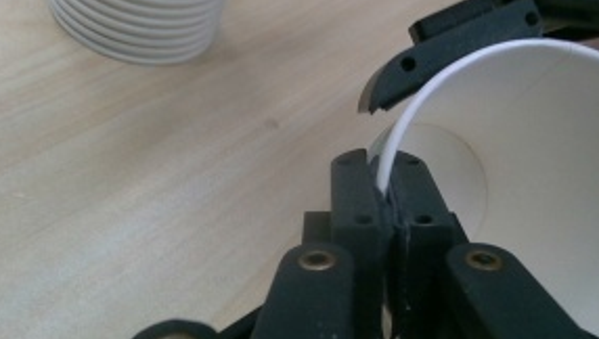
Relative to the camera, the spot at pixel [89, 93] sits at a depth of 18.4 cm.
The distance from the camera to the spot at pixel [143, 172] is 17.3 cm.
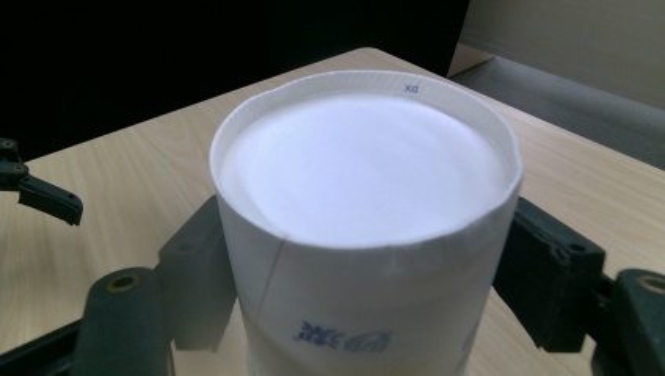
Relative to the camera, the spot at pixel [60, 215] sits at a depth of 23.3 cm.
The distance from the camera to the spot at pixel [278, 94] is 8.3 cm.
